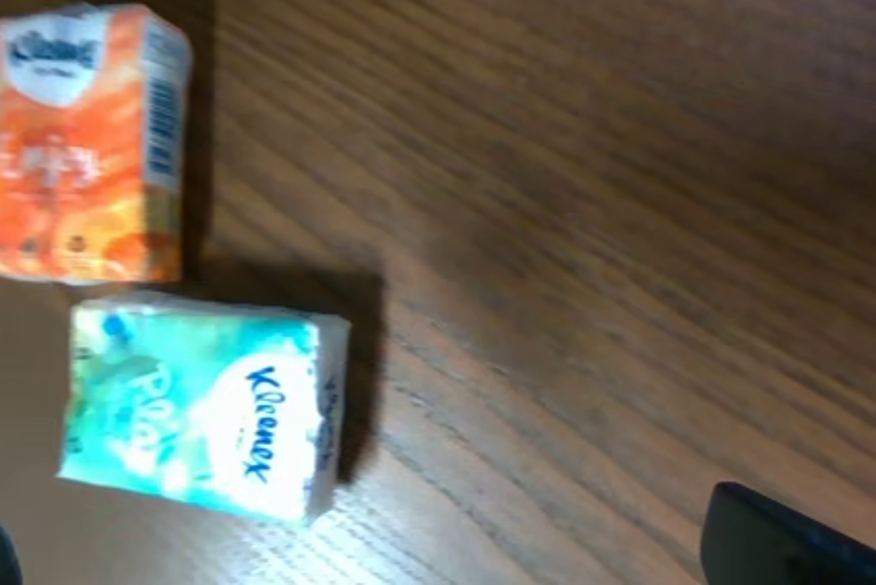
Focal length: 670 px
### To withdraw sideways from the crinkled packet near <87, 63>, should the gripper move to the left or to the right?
right

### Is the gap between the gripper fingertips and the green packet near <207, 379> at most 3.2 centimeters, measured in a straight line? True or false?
false

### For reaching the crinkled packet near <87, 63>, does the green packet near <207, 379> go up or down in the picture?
up

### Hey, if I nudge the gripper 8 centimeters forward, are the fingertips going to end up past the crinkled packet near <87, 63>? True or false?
false

